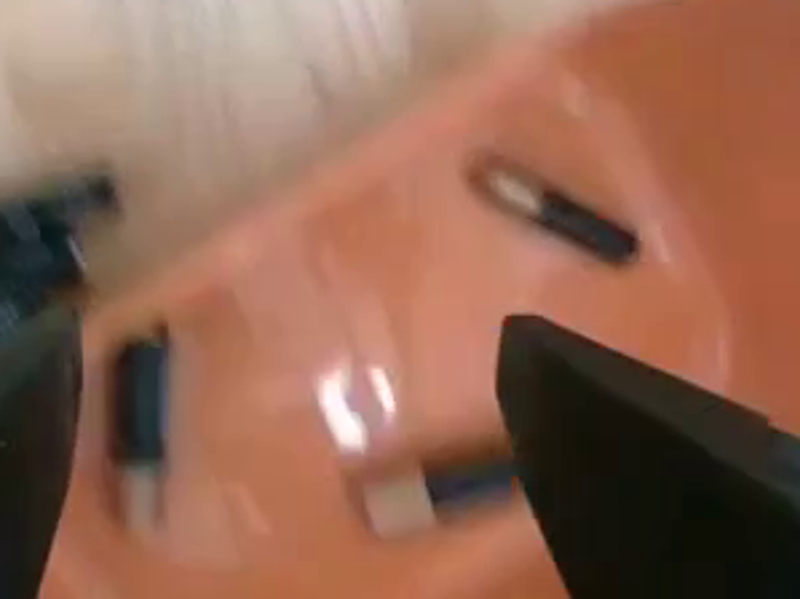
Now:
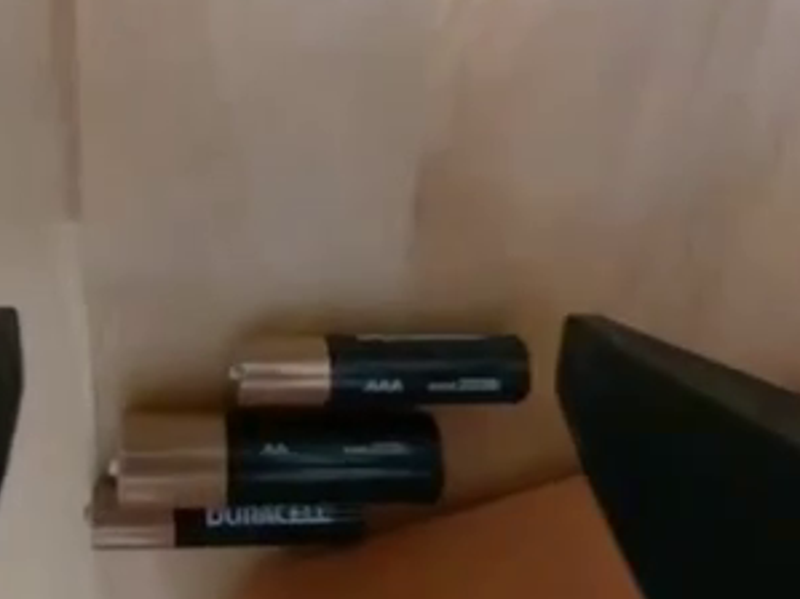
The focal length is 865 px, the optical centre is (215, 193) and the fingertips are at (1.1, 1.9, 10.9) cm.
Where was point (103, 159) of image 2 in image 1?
out of view
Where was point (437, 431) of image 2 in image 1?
[71, 242]
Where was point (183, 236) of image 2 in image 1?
out of view
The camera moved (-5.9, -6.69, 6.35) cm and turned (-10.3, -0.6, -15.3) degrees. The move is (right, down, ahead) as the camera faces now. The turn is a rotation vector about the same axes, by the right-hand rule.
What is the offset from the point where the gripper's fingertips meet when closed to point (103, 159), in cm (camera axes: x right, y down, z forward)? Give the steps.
In image 1: out of view, so can't triangulate
Estimated depth ≈ 11.7 cm
Right of the camera = (x − centre x) × depth / focal length = (103 − 215) × 11.7 / 865 = -1.5 cm
Down from the camera = (y − centre y) × depth / focal length = (159 − 193) × 11.7 / 865 = -0.5 cm
Offset = (right, down, depth) − fingertips = (-1.5, -0.5, 11.7) − (1.1, 1.9, 10.9) = (-2.6, -2.4, 0.8) cm
Between the fingers? no
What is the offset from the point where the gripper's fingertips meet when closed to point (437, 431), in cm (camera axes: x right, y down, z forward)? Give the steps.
In image 1: (71, 242)
Lens distortion: small
With the camera's turn undone = (71, 242) rotated by (10.3, 0.6, 15.3) degrees = (92, 49)
Disparity in y = 49 − 431 = -382 px
Pixels from centre = 49 − 193 = -144 px
Depth = (focal length × move down − pixels from centre × move ahead) / disparity = (865 × (-6.69) − (-144) × 6.35) / (-382) = (-5786.85 − (-914.4)) / (-382) = -4872.45 / (-382) = 12.8 cm
Right of the camera = (x − centre x) × depth / focal length = (437 − 215) × 12.8 / 865 = 3.3 cm
Down from the camera = (y − centre y) × depth / focal length = (431 − 193) × 12.8 / 865 = 3.5 cm
Offset = (right, down, depth) − fingertips = (3.3, 3.5, 12.8) − (1.1, 1.9, 10.9) = (2.2, 1.6, 1.9) cm
Between the fingers? no
